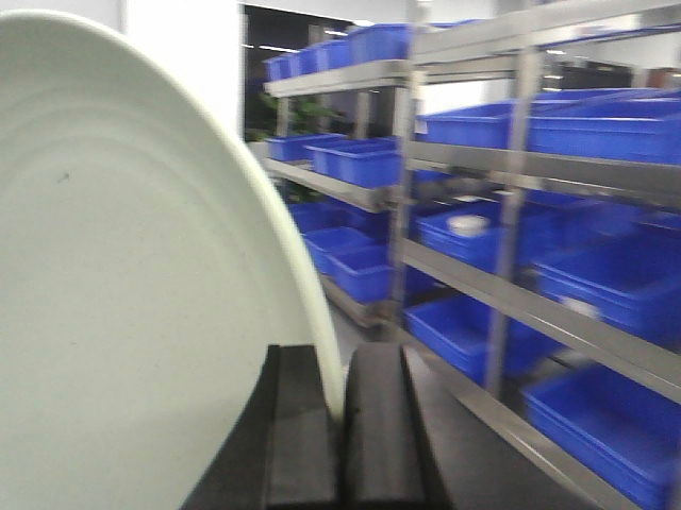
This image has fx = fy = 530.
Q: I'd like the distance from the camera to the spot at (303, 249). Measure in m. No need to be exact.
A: I'd say 0.11 m.
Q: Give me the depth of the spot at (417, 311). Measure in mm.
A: About 2246 mm.
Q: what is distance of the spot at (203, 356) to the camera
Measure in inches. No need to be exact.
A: It's roughly 6 in from the lens.
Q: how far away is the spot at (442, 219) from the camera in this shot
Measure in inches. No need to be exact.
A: Around 86 in.
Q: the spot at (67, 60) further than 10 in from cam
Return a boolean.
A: false
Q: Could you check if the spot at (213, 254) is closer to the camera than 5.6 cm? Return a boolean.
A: false
